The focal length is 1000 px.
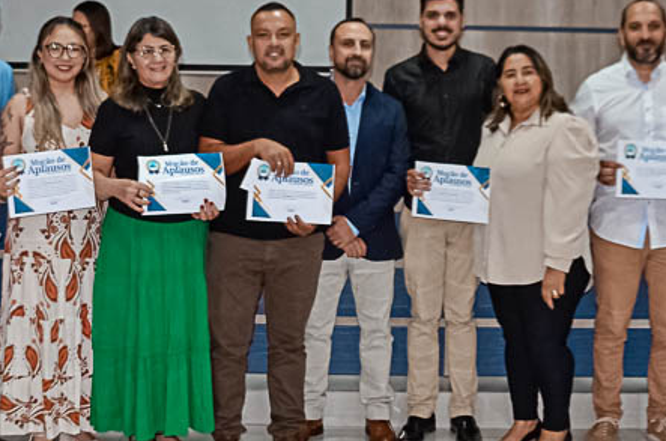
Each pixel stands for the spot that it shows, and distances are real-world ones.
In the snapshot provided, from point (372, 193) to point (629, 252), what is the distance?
3.07 feet

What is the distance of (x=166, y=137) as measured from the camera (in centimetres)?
322

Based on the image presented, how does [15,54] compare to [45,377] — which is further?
[15,54]

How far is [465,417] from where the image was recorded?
3.72m

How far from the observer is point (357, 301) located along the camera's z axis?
3.65 meters

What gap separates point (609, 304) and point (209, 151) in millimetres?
1522

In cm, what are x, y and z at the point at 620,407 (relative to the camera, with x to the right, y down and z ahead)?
(105, 68, 374)

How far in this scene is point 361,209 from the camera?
3461mm

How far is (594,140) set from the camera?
339 cm

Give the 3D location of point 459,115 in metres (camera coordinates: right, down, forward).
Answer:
(0.45, -0.37, 3.54)

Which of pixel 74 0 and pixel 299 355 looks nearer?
pixel 299 355

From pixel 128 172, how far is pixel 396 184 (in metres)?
0.90

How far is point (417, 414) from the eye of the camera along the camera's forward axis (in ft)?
12.3

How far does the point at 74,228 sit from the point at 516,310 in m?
1.53

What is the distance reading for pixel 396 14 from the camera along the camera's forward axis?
23.5ft

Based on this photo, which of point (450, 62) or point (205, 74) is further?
point (205, 74)

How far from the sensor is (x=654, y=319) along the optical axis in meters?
3.67

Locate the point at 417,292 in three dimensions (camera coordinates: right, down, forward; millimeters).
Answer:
(300, 253, 3599)

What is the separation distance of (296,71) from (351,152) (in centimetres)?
36

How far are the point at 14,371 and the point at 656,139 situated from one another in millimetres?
2301

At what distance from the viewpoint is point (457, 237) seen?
3.57 m
